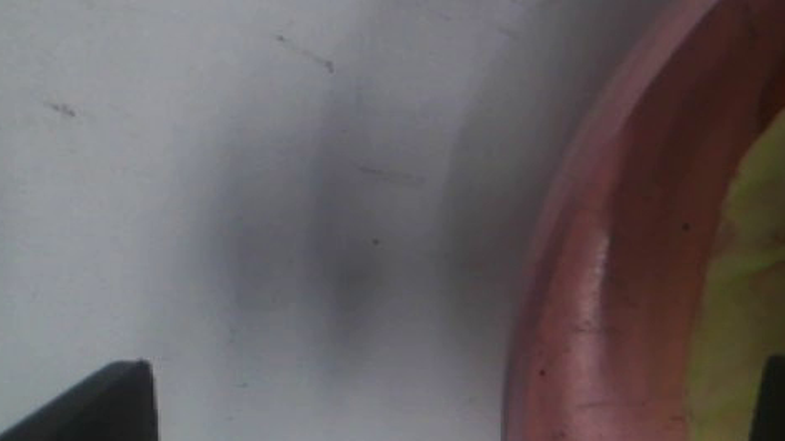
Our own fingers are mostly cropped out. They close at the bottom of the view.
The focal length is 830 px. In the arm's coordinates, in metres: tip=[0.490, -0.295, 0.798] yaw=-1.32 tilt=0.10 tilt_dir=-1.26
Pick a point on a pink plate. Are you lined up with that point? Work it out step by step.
Pink plate: pixel (661, 118)
Where the gripper would land: (429, 291)
Offset right in the image ≈ 0.039 m
Offset up in the image ≈ 0.035 m
Image right, in the arm's axes = (cos(yaw), sin(yaw)) = (cos(-1.32), sin(-1.32)) = (0.248, -0.969)
Image up, in the arm's axes = (-sin(yaw), cos(yaw)) = (0.969, 0.248)
Move = offset right · image right + offset up · image up = 0.039 · (0.248, -0.969) + 0.035 · (0.969, 0.248) = (0.044, -0.029) m
Goal = tip + move = (0.490, -0.295) + (0.044, -0.029) = (0.534, -0.324) m
Distance to move = √(0.044² + (-0.029)²) = 0.053 m
Lined up (within 0.02 m)? 0.053 ≥ 0.02, so no
